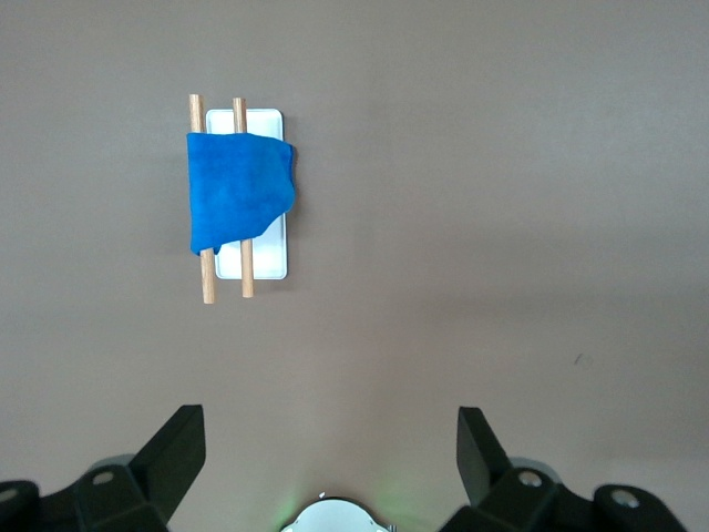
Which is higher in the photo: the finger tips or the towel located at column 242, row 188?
In the photo, the towel located at column 242, row 188 appears higher than the finger tips.
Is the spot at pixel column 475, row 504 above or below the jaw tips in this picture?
The spot at pixel column 475, row 504 appears below the jaw tips in the picture.
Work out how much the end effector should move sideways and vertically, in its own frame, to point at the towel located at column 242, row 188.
You'd move 12.6 cm to the left and 12.8 cm up.
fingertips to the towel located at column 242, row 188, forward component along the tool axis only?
About 35.2 cm.
